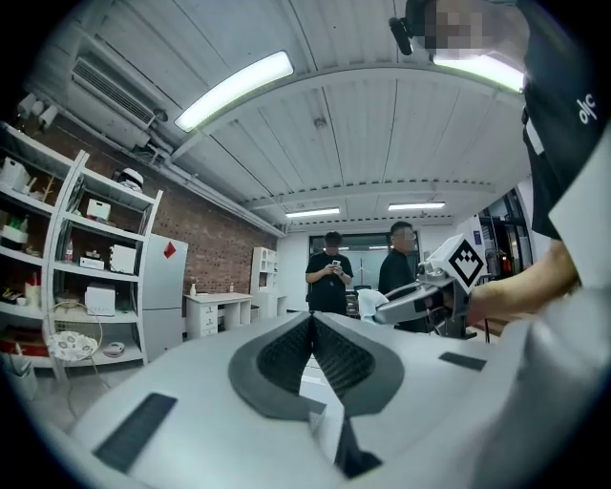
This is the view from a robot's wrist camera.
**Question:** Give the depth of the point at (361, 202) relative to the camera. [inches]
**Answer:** 128.8 in

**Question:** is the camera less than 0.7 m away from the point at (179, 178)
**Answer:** nope

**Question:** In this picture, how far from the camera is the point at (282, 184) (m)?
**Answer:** 2.662 m

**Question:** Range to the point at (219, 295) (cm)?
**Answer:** 247.3 cm

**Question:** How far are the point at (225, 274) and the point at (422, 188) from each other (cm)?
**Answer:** 433.9 cm

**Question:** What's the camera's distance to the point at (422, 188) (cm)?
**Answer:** 215.2 cm

